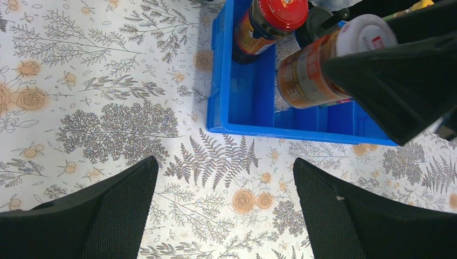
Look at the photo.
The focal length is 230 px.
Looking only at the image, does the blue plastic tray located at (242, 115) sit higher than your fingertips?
yes
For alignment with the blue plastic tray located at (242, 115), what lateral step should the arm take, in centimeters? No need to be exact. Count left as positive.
-2
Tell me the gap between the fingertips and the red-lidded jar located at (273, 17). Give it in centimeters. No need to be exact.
20
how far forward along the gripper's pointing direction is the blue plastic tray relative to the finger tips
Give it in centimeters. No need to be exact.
19
